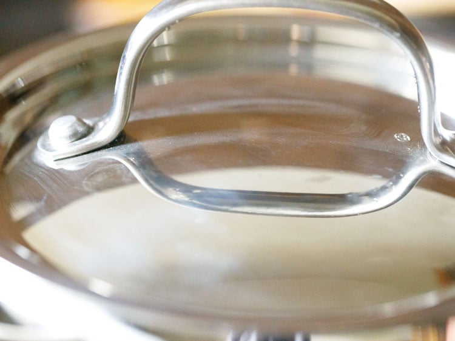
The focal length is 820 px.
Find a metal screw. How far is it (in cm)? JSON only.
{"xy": [68, 130], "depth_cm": 21.5}
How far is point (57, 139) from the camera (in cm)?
21.5
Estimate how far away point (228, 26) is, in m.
0.272
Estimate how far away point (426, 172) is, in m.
0.207
